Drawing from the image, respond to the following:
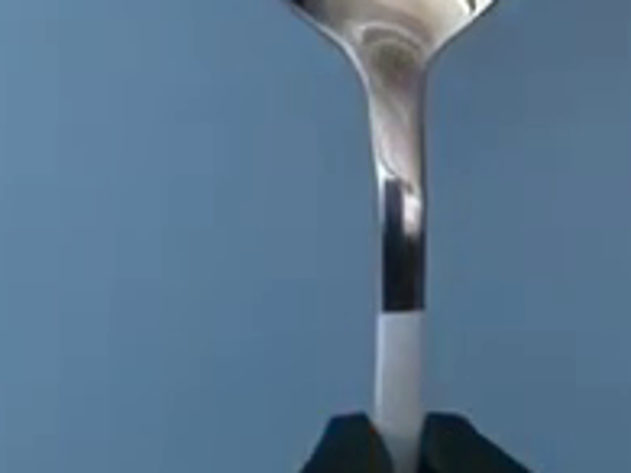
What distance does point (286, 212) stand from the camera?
0.505 feet

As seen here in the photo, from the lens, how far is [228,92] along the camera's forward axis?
0.154 meters

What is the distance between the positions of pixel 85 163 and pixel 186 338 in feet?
0.098

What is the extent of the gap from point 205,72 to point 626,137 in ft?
0.199

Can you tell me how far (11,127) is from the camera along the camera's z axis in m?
0.158

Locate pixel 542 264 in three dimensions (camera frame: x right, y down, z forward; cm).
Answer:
(3.2, 0.4, 15.0)

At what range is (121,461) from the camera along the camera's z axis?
15.7cm

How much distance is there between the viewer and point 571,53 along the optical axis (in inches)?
5.88

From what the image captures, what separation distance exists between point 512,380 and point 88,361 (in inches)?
2.47

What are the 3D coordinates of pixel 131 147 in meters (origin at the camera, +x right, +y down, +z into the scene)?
(-0.027, -0.013, 0.156)

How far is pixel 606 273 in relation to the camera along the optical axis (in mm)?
149

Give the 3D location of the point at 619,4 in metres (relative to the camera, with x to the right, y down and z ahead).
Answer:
(0.042, -0.032, 0.149)

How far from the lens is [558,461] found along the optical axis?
150 mm

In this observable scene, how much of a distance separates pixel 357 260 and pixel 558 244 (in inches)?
1.13

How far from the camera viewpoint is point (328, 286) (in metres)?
0.153

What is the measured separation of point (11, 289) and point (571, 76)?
8.8 centimetres

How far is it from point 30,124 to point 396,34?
74 mm

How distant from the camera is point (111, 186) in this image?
15.6 centimetres
